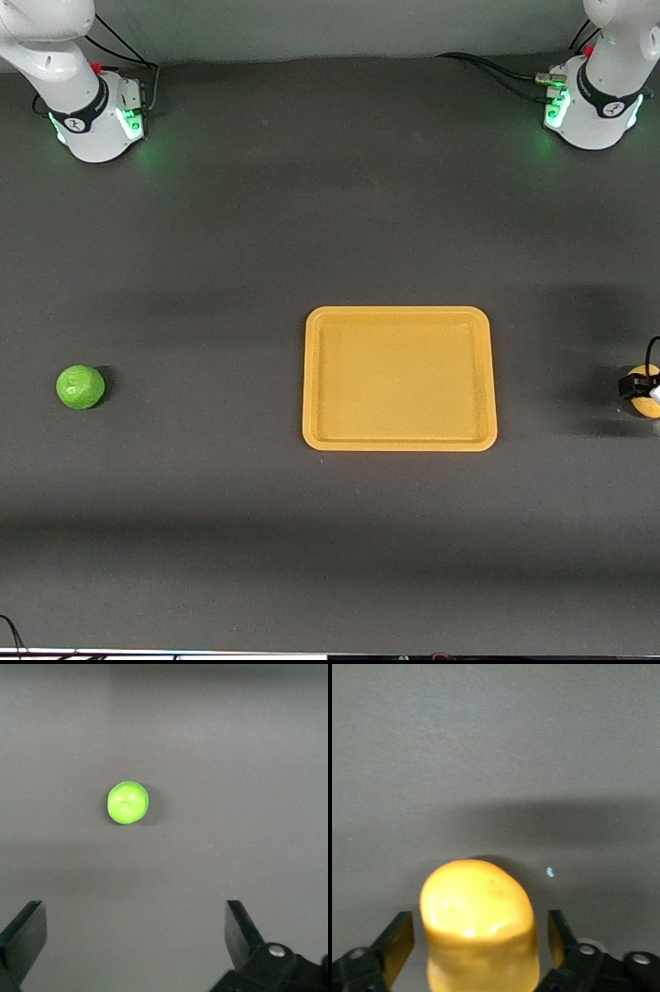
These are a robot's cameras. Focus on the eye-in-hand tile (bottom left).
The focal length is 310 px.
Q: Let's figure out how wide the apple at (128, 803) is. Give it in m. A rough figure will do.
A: 0.07 m
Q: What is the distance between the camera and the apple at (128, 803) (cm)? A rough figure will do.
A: 52 cm
